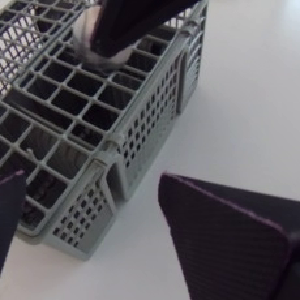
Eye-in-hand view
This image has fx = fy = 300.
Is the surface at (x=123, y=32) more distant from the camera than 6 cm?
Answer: yes
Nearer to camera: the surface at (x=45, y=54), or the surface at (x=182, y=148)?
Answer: surface at (x=45, y=54)
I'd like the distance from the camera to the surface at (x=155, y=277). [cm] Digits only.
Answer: 22.2
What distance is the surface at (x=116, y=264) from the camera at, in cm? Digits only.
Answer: 22.7
